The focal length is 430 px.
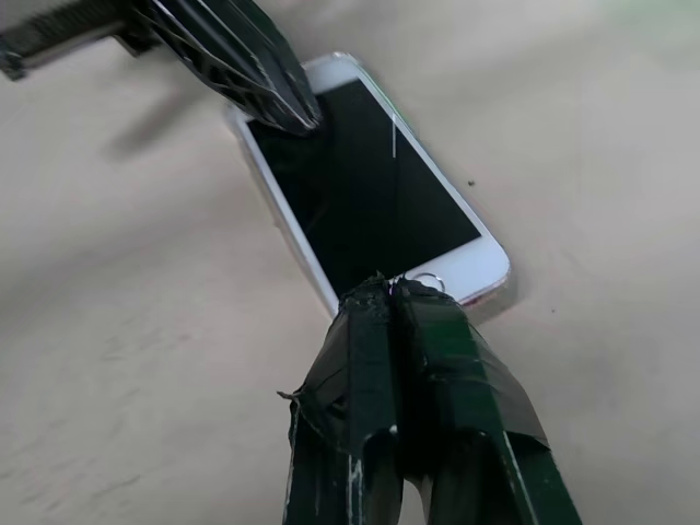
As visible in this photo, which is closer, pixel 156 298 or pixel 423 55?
pixel 156 298

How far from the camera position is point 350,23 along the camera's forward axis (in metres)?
0.197

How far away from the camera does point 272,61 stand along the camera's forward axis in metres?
0.143

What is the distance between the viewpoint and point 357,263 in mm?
140

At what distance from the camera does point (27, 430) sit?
0.425 ft

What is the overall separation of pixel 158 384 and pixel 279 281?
0.163 ft

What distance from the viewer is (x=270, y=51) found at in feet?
0.469

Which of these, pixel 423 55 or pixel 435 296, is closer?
pixel 435 296

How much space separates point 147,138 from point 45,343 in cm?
8.7

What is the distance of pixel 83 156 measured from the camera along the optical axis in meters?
0.173

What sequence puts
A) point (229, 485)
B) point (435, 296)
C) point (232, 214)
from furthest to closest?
point (232, 214) > point (229, 485) > point (435, 296)

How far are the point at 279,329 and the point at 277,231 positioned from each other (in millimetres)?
36

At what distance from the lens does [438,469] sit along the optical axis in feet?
0.198

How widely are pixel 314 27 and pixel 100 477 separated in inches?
7.63

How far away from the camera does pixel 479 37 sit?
189 millimetres

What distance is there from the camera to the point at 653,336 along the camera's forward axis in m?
0.129

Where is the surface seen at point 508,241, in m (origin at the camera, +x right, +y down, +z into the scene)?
(0.056, -0.007, 0.146)

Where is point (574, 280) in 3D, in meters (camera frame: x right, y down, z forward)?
(0.075, 0.006, 0.139)

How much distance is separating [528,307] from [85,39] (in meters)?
0.172

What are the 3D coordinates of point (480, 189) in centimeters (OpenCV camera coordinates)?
(4.9, -2.6, 15.4)

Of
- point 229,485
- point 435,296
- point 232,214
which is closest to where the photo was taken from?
point 435,296

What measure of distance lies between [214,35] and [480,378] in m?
0.131
